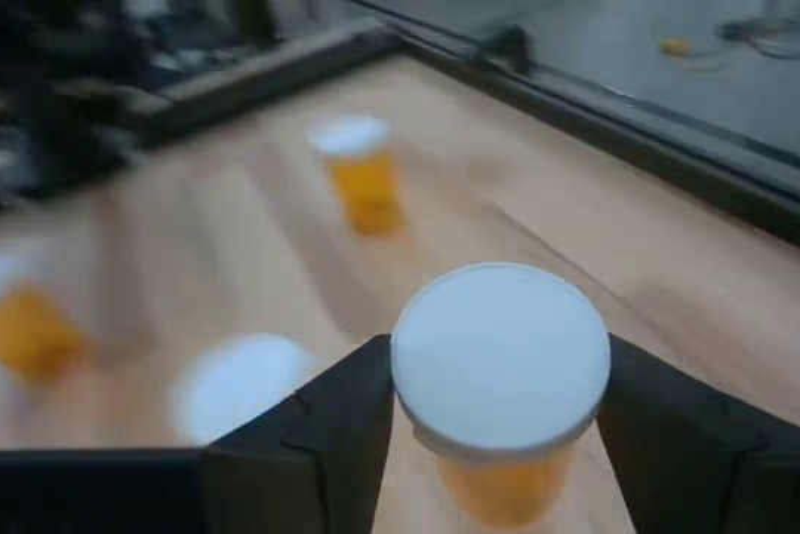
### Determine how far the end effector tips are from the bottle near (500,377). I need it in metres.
0.020 m

